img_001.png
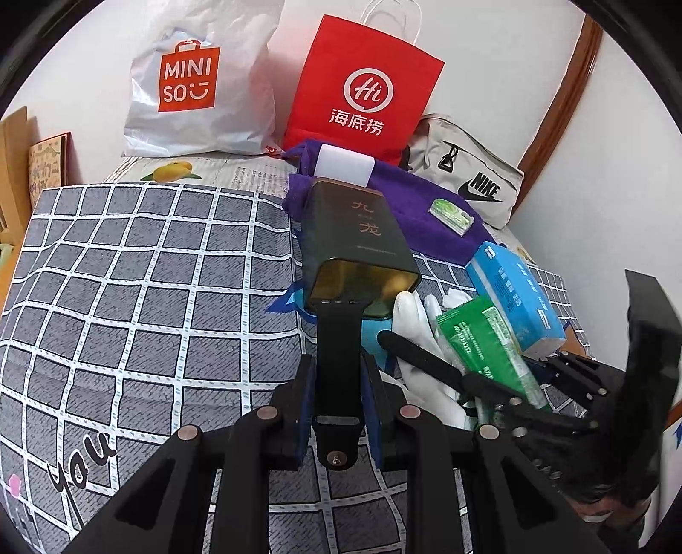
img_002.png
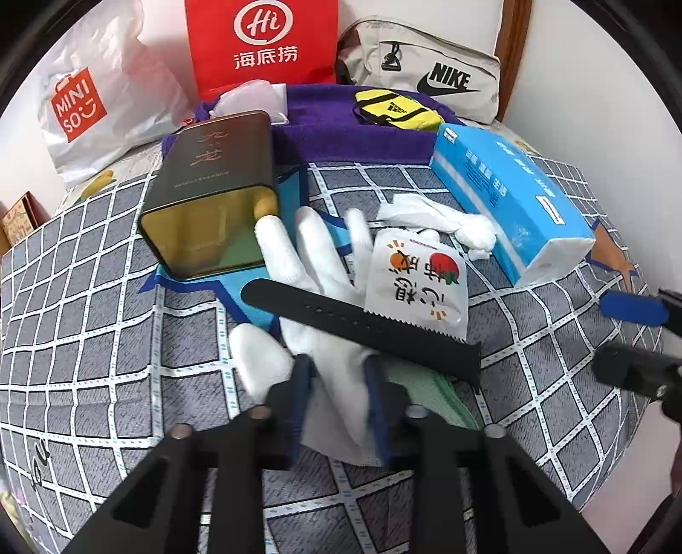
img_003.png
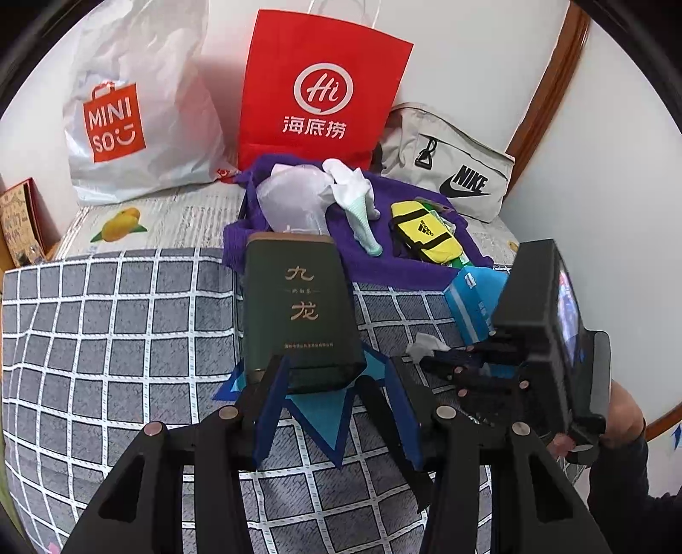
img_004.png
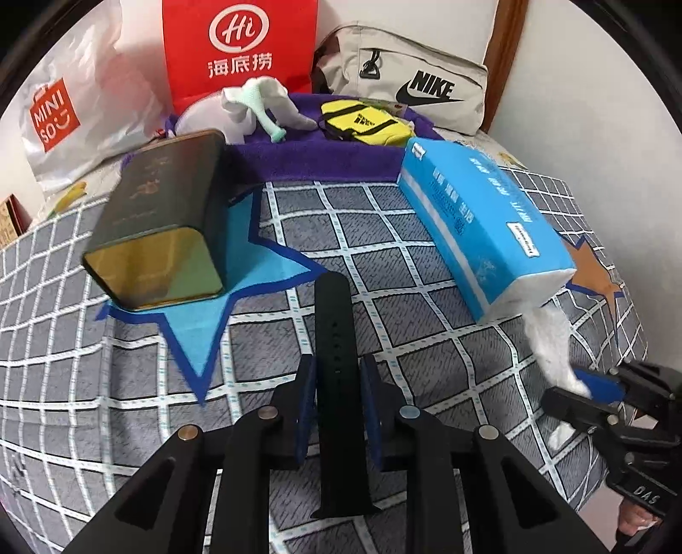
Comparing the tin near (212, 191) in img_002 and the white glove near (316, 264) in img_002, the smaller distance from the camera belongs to the tin.
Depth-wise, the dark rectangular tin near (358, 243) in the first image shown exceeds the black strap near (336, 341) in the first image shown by 6 cm.
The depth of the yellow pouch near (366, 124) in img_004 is 24 cm.
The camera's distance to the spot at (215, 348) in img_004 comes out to 13 cm.
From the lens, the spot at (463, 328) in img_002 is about 14 cm away.
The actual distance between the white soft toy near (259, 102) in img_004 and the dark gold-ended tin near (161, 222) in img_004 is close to 14 cm.
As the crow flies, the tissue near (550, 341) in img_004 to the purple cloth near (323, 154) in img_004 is 21 cm.
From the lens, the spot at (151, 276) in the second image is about 15 cm away.
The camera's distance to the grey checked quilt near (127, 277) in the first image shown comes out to 16 cm.
